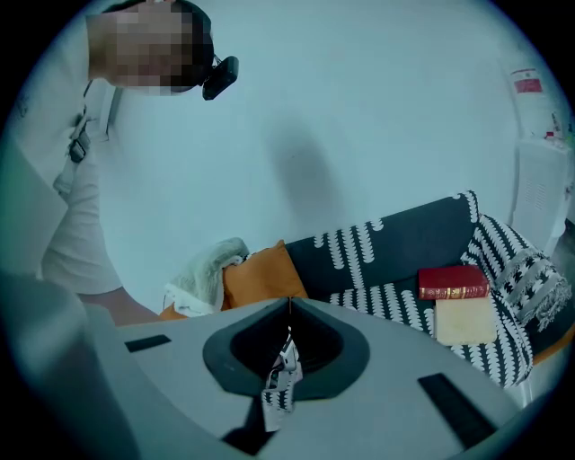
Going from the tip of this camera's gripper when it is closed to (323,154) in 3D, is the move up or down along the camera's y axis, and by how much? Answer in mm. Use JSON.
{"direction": "up", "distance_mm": 346}

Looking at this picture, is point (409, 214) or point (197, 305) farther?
point (197, 305)

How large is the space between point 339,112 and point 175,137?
911 millimetres

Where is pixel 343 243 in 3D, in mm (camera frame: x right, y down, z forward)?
(240, 61, 571)

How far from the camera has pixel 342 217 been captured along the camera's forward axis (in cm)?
57.5

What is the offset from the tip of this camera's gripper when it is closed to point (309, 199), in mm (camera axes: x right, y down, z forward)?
(96, -189, 473)

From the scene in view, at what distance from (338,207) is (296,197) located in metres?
0.186

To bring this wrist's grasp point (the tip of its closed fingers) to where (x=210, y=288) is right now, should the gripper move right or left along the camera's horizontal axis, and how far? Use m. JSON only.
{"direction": "left", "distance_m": 0.368}

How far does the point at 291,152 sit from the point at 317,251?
44.9cm

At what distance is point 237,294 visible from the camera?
66.1cm

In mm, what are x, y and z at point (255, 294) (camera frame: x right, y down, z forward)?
(-168, 323, 633)

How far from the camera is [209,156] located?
23.72 inches

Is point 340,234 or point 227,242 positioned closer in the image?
point 340,234

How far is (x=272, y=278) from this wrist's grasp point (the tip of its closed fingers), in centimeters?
54.1

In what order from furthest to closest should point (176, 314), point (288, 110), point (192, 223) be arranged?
point (192, 223), point (176, 314), point (288, 110)

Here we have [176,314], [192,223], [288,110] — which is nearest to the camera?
[288,110]

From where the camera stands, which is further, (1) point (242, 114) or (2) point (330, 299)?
(2) point (330, 299)

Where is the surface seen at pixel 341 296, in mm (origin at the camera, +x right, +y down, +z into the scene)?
(270, 339, 629)

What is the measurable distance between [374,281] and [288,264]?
0.419 meters

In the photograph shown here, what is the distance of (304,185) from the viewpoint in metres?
0.558

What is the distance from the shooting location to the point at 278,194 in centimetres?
60.9

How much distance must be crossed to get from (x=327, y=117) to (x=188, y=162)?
78.2cm

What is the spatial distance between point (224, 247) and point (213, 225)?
0.648 ft

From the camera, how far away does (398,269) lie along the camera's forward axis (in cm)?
49.8

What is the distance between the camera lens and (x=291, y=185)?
1.879 feet

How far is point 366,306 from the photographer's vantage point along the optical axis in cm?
50.5

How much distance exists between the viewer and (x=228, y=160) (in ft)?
1.935
